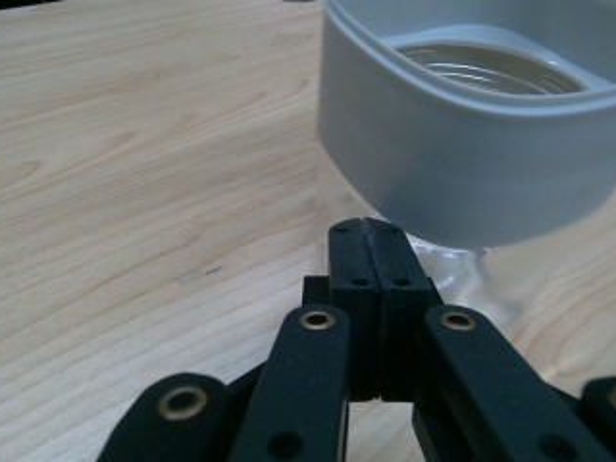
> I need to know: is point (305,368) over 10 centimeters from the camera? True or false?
False.
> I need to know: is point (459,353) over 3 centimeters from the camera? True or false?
True.
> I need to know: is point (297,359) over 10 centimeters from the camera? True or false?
False.
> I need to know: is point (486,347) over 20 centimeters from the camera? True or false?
False.
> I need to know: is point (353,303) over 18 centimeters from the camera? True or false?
False.
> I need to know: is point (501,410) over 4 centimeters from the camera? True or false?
True.
